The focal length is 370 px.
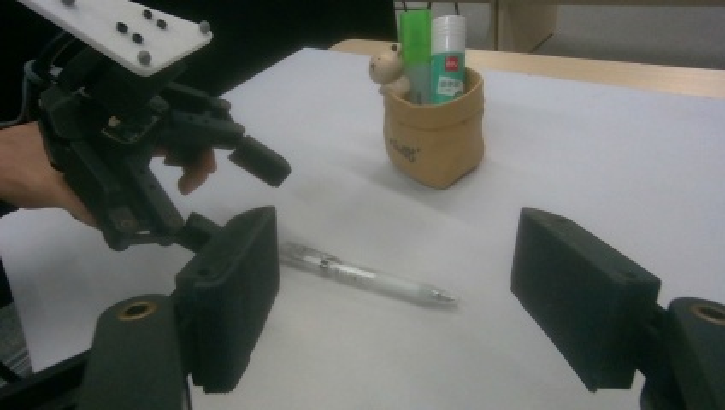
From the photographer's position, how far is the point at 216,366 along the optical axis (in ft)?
0.228

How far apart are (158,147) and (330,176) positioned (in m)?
0.152

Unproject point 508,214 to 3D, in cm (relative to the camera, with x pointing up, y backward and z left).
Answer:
(-0.6, -26.9, -10.7)

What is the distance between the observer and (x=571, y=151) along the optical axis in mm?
304

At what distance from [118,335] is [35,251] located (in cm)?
40.9

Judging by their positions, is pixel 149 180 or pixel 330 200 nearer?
pixel 149 180

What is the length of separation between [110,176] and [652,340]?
22.1 cm

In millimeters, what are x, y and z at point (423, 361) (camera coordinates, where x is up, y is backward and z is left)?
(-86, -205, -34)

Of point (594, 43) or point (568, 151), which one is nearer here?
point (568, 151)

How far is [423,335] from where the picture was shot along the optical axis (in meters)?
0.216

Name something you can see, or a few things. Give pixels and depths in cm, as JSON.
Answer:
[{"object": "white glue stick", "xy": [447, 46], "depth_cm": 26.8}, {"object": "green marker", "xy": [414, 43], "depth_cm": 28.7}, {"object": "tan cup", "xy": [431, 128], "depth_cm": 26.4}, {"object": "pen", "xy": [368, 275], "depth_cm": 24.7}]

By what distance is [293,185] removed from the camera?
0.352 m

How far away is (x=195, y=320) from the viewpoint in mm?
67

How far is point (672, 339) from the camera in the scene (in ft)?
0.199

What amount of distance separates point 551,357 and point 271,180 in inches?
8.25

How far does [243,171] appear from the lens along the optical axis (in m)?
0.386

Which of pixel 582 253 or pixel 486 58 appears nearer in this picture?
pixel 582 253

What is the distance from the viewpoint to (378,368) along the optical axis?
0.680 feet
